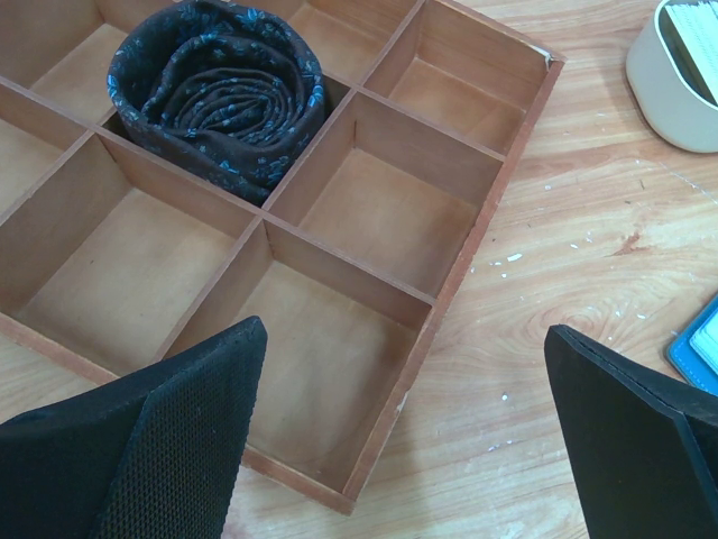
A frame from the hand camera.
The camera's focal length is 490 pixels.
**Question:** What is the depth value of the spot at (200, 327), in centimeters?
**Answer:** Maybe 20.8 cm.

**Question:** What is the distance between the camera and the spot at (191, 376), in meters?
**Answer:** About 0.104 m from the camera.

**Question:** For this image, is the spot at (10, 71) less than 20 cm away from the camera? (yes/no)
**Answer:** No.

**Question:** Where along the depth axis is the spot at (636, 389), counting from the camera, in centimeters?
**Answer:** I'd estimate 8.8 cm.

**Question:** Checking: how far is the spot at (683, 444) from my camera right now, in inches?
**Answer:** Around 2.8 in.

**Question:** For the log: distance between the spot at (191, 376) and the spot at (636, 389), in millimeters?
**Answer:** That's roughly 90 mm.

